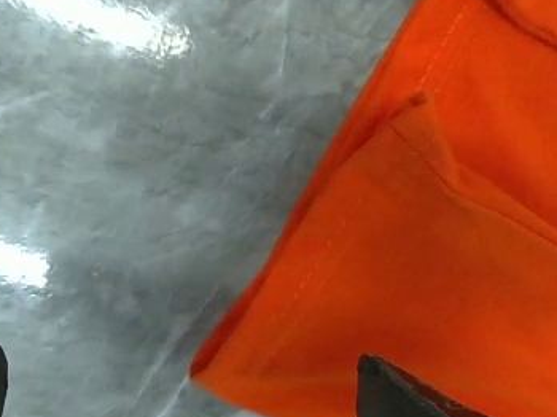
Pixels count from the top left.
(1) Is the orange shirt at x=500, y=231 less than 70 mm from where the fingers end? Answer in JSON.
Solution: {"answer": false}
